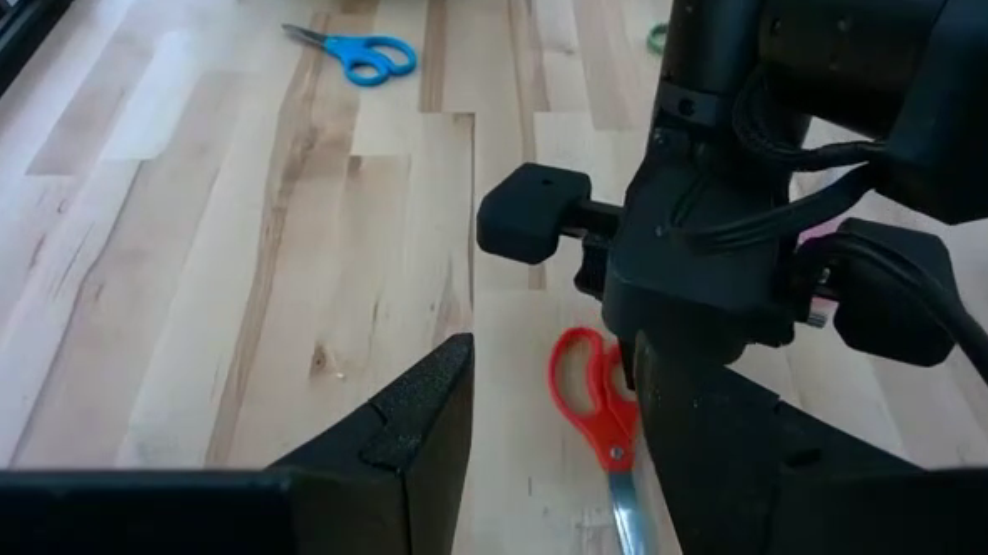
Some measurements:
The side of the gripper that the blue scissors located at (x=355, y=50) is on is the left.
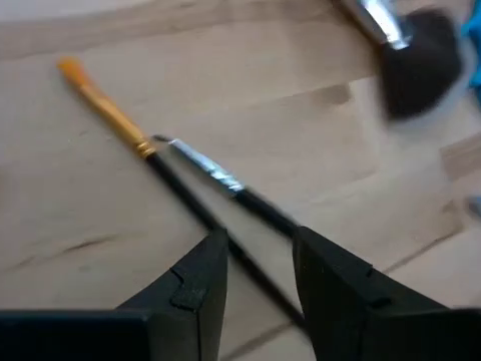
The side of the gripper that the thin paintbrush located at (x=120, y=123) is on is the left.
